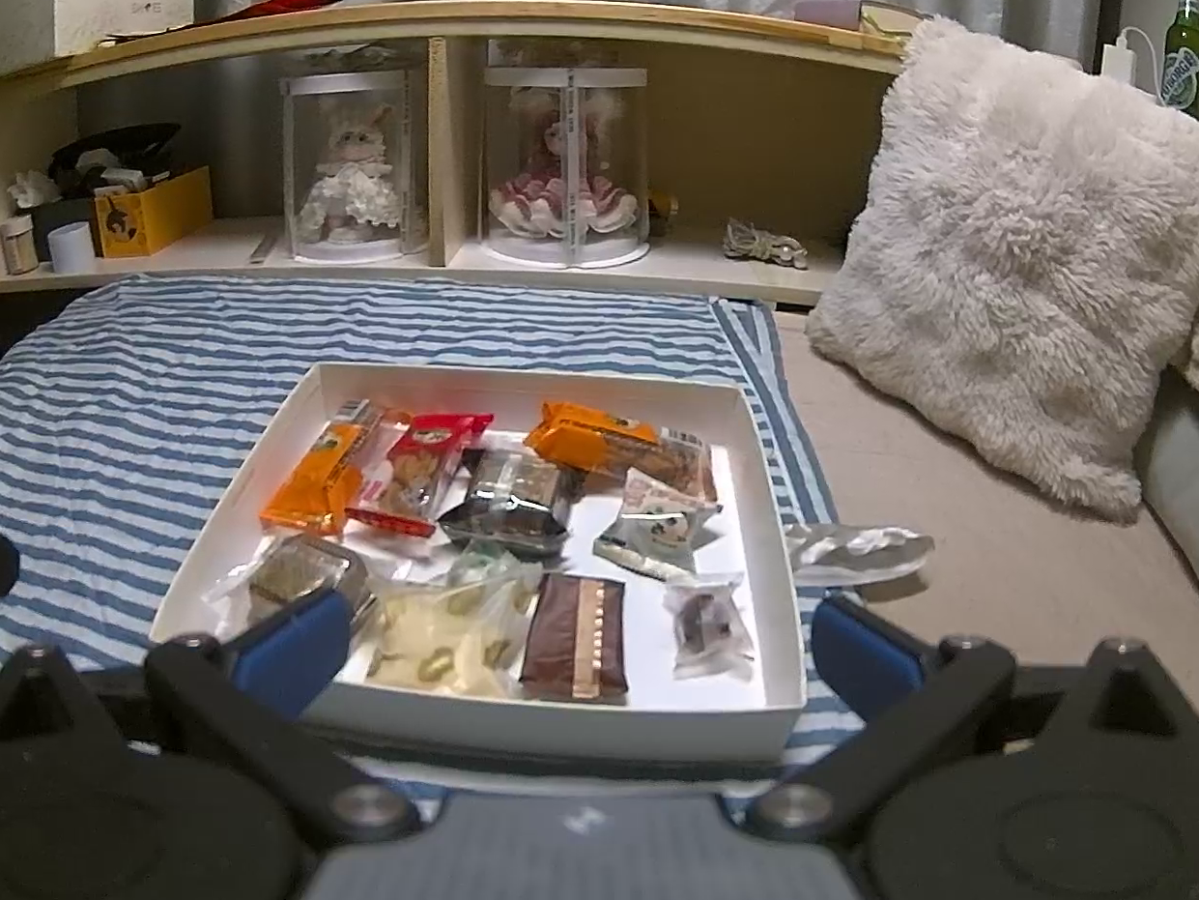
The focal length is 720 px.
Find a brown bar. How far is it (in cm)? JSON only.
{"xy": [580, 638], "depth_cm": 36.1}
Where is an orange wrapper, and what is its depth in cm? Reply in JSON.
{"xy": [618, 445], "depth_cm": 46.4}
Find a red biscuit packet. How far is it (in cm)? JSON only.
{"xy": [420, 469], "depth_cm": 45.0}
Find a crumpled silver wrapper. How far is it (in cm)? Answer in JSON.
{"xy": [860, 551], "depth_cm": 43.1}
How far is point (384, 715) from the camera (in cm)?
29.9
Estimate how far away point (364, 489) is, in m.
0.425
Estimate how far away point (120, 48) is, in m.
0.603
